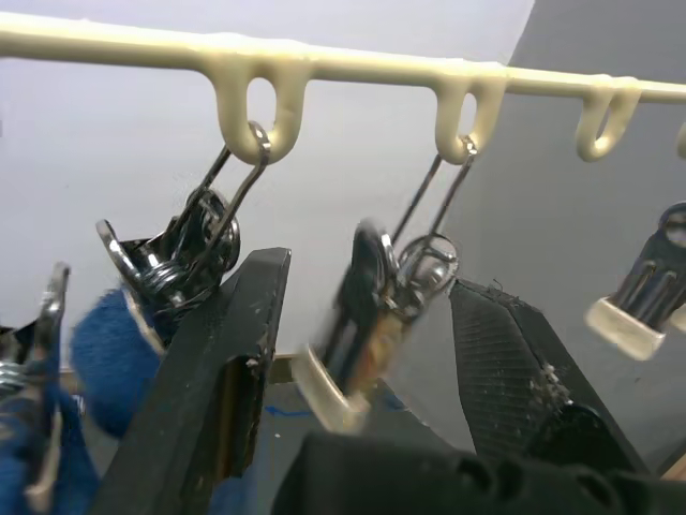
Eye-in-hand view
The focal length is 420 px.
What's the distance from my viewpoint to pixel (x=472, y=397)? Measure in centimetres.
8.3 centimeters.
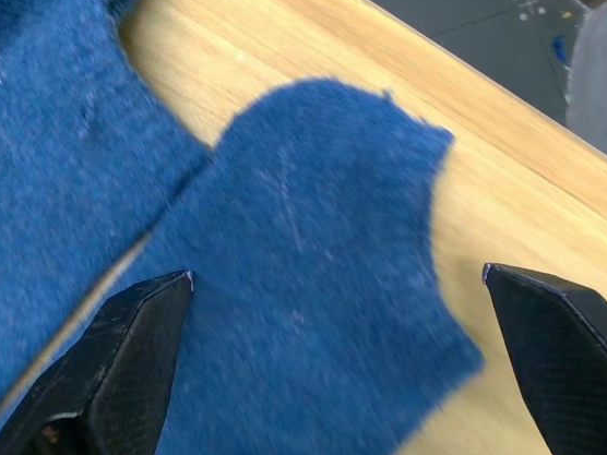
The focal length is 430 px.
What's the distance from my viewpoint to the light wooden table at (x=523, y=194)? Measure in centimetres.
12.1 centimeters.
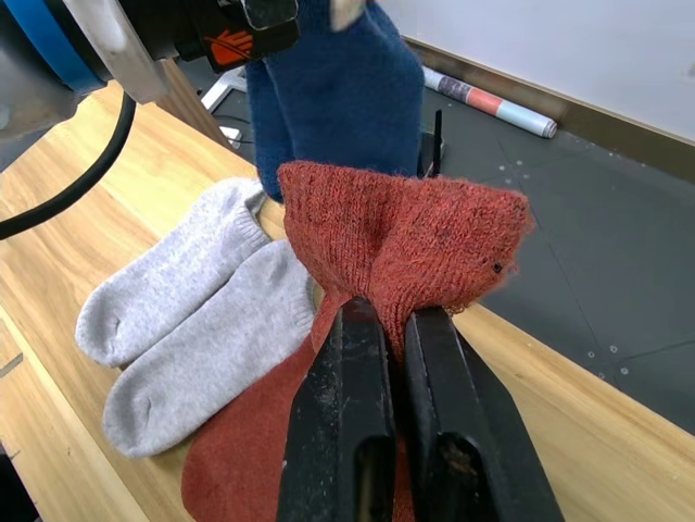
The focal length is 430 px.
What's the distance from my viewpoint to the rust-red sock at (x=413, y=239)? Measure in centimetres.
9.1 centimeters.
